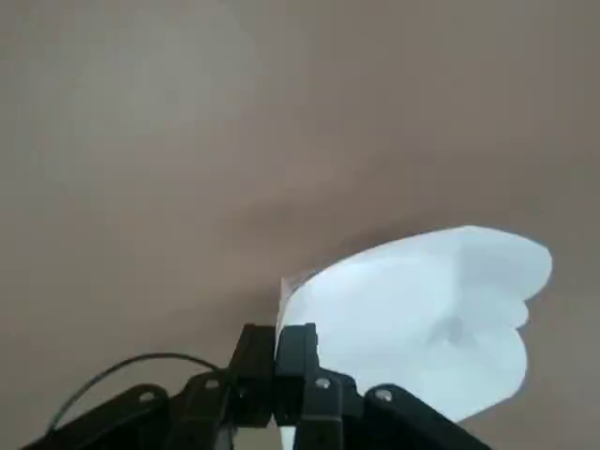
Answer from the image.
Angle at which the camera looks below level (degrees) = 75
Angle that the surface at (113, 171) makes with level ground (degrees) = 0
